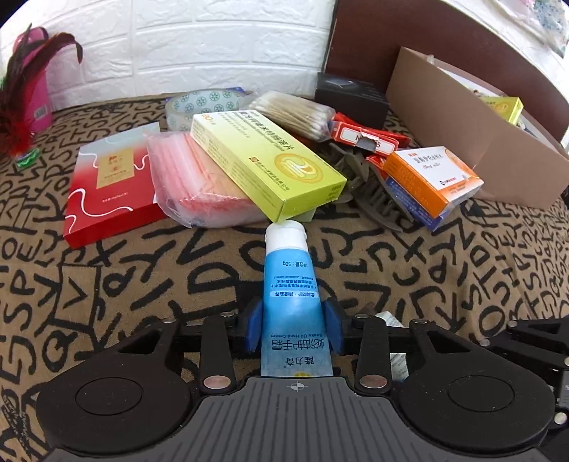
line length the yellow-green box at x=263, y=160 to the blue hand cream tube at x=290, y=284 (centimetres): 8.5
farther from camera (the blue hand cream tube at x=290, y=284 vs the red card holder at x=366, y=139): red card holder
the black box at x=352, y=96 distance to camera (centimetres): 29.8
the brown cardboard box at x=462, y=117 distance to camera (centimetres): 24.5
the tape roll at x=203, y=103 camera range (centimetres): 26.6
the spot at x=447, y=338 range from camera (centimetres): 7.7
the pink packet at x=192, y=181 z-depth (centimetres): 16.5
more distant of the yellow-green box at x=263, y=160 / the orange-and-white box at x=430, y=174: orange-and-white box
